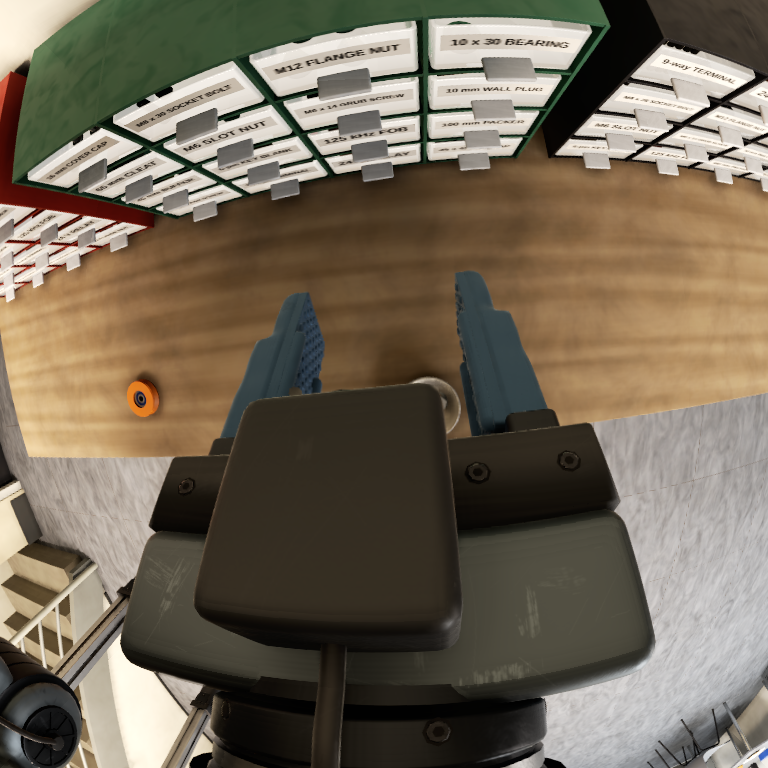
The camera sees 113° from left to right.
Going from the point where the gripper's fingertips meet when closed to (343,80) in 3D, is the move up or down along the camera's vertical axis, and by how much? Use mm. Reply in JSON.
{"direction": "up", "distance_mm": 194}

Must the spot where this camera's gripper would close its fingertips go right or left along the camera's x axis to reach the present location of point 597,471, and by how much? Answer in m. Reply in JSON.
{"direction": "right", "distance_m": 0.039}

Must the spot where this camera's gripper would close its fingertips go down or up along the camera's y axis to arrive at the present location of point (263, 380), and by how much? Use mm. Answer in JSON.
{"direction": "down", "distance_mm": 29}

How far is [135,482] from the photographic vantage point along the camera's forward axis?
66.72 inches

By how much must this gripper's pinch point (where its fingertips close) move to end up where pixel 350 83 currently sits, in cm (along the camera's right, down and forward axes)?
(-2.5, -19.1, 7.0)

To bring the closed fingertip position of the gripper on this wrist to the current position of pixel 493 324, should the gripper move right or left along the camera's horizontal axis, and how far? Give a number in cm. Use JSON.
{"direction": "right", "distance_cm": 3.3}

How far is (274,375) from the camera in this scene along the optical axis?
0.114 meters

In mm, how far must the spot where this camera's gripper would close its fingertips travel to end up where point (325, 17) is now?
206

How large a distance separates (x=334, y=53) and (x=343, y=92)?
0.034m

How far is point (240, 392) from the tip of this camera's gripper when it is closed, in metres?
0.071

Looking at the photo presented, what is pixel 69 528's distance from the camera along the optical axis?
1875 millimetres

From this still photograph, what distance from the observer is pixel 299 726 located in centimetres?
3.5

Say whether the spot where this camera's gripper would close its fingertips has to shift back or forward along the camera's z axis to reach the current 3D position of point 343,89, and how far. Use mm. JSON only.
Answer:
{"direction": "forward", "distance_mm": 72}

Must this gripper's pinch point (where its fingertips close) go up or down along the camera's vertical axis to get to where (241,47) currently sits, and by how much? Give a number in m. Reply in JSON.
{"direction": "up", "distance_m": 0.190}

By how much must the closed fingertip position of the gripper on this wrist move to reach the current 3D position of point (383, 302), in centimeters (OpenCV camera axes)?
(-0.1, -7.7, 34.9)

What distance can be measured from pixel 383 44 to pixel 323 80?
5.6cm

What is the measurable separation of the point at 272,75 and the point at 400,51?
0.306ft

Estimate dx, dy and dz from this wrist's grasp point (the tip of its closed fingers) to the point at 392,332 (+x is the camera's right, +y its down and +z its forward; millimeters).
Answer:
(11, -38, 356)

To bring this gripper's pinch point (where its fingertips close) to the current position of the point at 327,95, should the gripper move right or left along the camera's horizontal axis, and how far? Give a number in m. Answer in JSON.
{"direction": "left", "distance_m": 0.042}

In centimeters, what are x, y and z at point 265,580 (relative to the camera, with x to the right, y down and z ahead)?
(-1.3, 2.2, 3.8)
